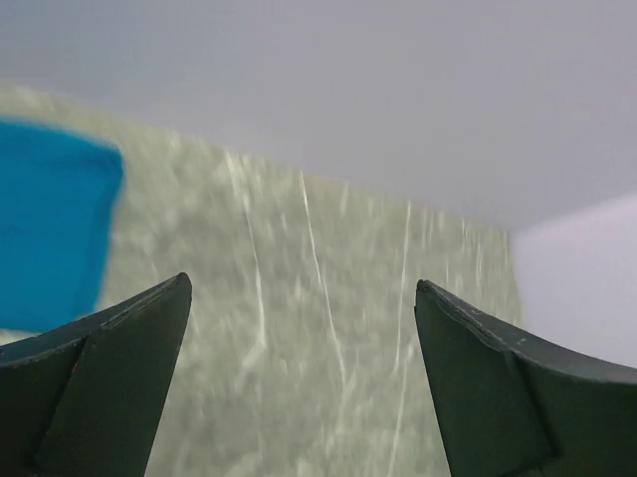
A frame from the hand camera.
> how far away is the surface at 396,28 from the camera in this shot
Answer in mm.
377 mm
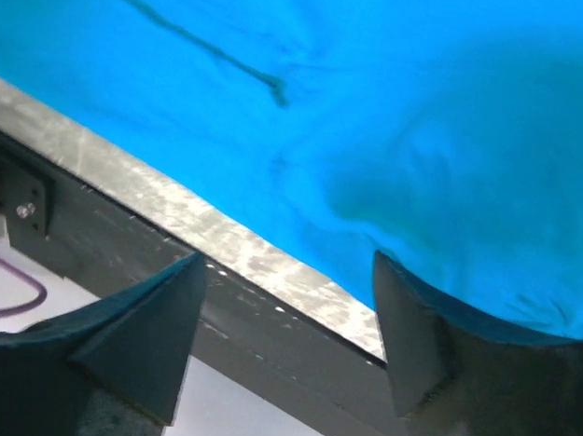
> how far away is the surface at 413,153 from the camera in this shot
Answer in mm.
186 mm
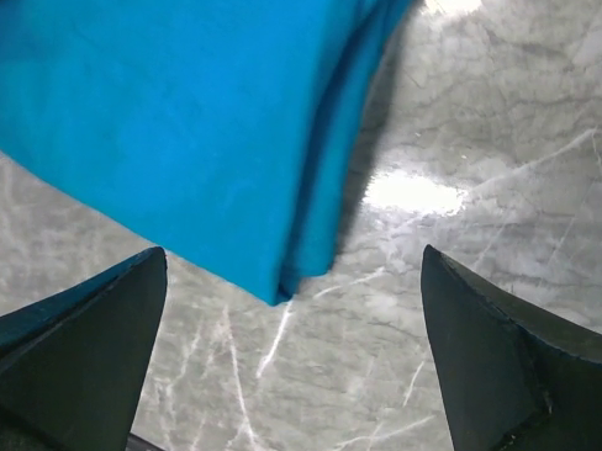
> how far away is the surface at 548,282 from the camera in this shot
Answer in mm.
195 mm
